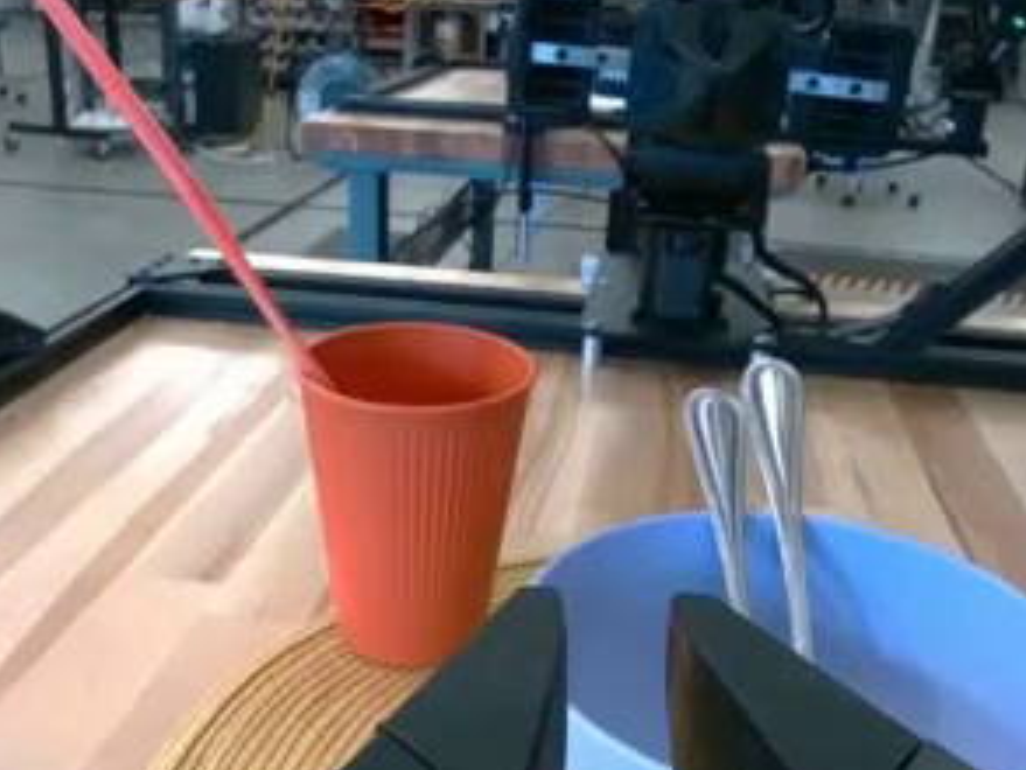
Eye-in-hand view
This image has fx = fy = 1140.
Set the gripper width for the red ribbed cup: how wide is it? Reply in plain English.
I'd put it at 0.067 m.
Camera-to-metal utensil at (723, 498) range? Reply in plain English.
About 0.380 m from the camera.
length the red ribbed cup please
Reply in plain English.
I'd say 0.128 m.
